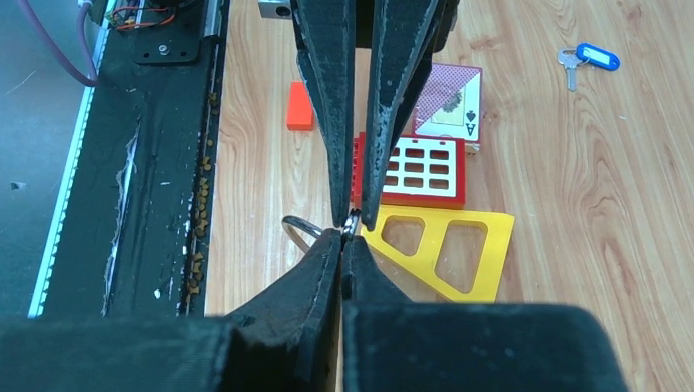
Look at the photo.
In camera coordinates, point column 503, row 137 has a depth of 0.420 metres.
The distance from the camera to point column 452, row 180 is 0.369 metres.
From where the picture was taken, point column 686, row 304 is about 0.354 metres away.
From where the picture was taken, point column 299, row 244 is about 0.389 metres away.
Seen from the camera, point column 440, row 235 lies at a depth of 0.370 metres.
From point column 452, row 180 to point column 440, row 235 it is 0.049 metres.
